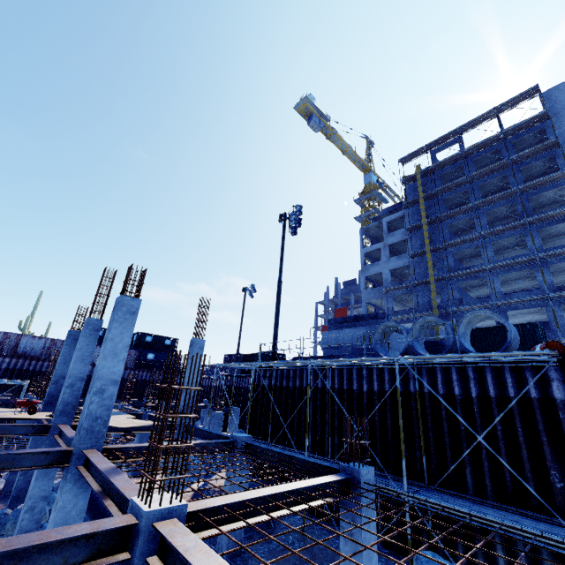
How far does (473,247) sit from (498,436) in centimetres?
3039

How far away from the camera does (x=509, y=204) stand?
103 feet

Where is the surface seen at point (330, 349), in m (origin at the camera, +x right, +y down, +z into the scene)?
(3.11, 4.31, 18.27)

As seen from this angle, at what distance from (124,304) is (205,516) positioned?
6.30 meters

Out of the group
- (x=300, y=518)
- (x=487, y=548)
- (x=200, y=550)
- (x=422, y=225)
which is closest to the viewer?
(x=200, y=550)

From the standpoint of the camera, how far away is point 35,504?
9.84 meters

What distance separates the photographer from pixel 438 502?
771 cm

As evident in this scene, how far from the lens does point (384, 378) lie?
456 inches

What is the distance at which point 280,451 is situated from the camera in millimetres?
8914

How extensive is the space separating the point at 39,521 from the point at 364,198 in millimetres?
63957

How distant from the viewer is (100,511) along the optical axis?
1024 centimetres

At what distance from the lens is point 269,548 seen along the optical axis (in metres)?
9.86

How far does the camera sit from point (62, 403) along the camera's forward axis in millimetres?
10906

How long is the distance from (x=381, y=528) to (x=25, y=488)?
623 inches

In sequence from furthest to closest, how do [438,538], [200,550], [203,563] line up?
1. [438,538]
2. [200,550]
3. [203,563]

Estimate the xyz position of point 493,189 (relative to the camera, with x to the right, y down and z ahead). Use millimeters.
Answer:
(24628, -10849, 32906)

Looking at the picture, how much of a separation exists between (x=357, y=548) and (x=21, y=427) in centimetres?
1179

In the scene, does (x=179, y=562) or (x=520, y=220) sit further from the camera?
(x=520, y=220)

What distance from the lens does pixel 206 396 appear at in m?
44.4

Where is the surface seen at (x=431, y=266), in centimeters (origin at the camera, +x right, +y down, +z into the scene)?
(1756, -193, 3334)

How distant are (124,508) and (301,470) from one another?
198 inches

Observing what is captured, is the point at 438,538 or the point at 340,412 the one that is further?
the point at 340,412
